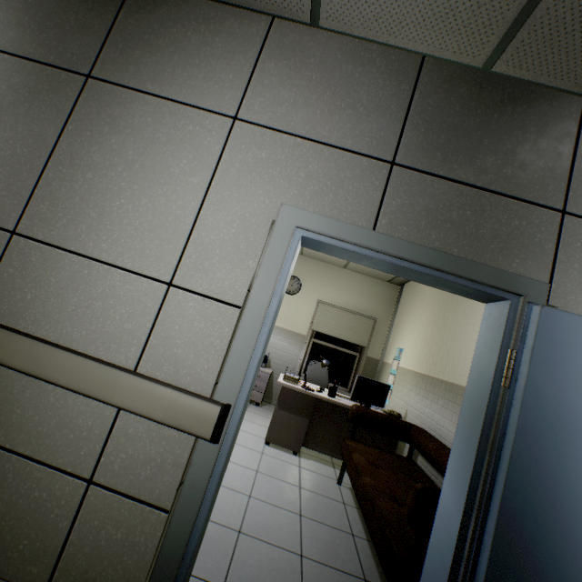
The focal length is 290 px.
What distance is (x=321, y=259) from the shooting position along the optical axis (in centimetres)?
645

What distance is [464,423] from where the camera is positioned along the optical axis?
4.93ft

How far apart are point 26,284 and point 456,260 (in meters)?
2.23

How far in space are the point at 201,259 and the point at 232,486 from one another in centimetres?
241

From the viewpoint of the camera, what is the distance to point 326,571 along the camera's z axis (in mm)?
2133

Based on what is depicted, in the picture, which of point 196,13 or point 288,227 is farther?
point 196,13

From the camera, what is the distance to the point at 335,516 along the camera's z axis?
2.85 metres

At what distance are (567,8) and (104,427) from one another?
9.40ft

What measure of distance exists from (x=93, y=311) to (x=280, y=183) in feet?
3.90

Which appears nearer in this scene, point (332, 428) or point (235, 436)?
point (235, 436)

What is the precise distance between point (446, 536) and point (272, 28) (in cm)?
287

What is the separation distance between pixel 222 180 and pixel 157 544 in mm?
1805

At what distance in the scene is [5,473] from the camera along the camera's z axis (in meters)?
1.39

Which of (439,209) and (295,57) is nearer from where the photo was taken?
(439,209)

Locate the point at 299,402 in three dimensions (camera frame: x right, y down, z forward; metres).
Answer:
(0.12, 1.56, 4.07)

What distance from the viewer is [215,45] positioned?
5.65ft

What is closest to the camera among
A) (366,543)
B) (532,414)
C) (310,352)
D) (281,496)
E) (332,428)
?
(532,414)

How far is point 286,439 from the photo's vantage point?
4.00 metres

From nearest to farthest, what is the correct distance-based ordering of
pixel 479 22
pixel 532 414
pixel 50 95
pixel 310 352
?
1. pixel 532 414
2. pixel 479 22
3. pixel 50 95
4. pixel 310 352

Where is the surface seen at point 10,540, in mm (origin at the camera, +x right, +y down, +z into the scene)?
(-1302, 1159, 1351)

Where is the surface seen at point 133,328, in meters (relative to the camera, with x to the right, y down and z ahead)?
(-0.80, 0.19, 1.48)

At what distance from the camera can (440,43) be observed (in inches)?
62.0

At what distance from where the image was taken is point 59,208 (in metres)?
1.59
